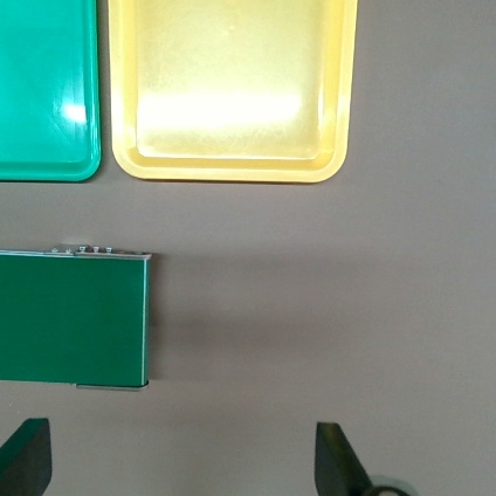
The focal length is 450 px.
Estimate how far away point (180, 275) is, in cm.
56.3
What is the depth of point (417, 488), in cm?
62.2
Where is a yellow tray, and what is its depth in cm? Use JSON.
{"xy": [231, 76], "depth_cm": 51.6}
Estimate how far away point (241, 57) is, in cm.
51.2
